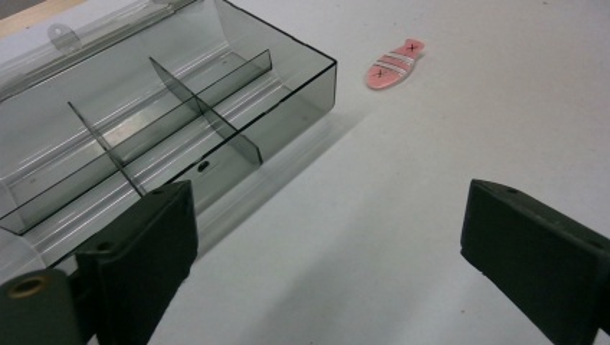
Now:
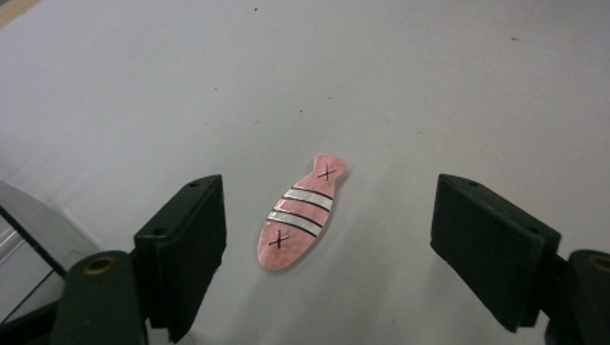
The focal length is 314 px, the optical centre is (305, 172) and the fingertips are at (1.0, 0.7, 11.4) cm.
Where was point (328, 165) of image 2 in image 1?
[413, 44]
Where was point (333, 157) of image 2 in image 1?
[416, 41]
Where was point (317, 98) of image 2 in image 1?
[407, 16]
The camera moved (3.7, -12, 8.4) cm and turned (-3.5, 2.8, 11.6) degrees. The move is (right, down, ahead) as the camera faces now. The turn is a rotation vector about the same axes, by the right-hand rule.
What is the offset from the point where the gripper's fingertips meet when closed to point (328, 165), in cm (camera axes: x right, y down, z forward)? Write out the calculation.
Same point in image 1: (413, 44)
Lens distortion: small
Corrected for the turn = (413, 44) rotated by (3.5, -2.8, -11.6) degrees = (369, 5)
Shift in y = 5 - 165 = -160 px
Pixels from centre = 5 - 172 = -167 px
Depth = (focal length · move down - pixels from centre · move ahead) / shift = (314 · (-12) - (-167) · 8.4) / (-160) = (-3768 - (-1402.8)) / (-160) = -2365.2 / (-160) = 14.8 cm
Right of the camera = (x - centre x) · depth / focal length = (328 - 305) · 14.8 / 314 = 1.1 cm
Down from the camera = (y - centre y) · depth / focal length = (165 - 172) · 14.8 / 314 = -0.3 cm
From the fingertips = (right, down, depth) - fingertips = (1.1, -0.3, 14.8) - (1.0, 0.7, 11.4) = (0.1, -1.0, 3.4) cm
If I closed now, would that point be between the fingertips? no
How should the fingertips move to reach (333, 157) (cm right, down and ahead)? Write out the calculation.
Same point in image 1: (416, 41)
Lens distortion: small
Corrected for the turn = (416, 41) rotated by (3.5, -2.8, -11.6) degrees = (371, 1)
Shift in y = 1 - 157 = -156 px
Pixels from centre = 1 - 172 = -171 px
Depth = (focal length · move down - pixels from centre · move ahead) / shift = (314 · (-12) - (-171) · 8.4) / (-156) = (-3768 - (-1436.4)) / (-156) = -2331.6 / (-156) = 14.9 cm
Right of the camera = (x - centre x) · depth / focal length = (333 - 305) · 14.9 / 314 = 1.3 cm
Down from the camera = (y - centre y) · depth / focal length = (157 - 172) · 14.9 / 314 = -0.7 cm
From the fingertips = (right, down, depth) - fingertips = (1.3, -0.7, 14.9) - (1.0, 0.7, 11.4) = (0.3, -1.4, 3.5) cm
If I closed now, would that point be between the fingertips? no
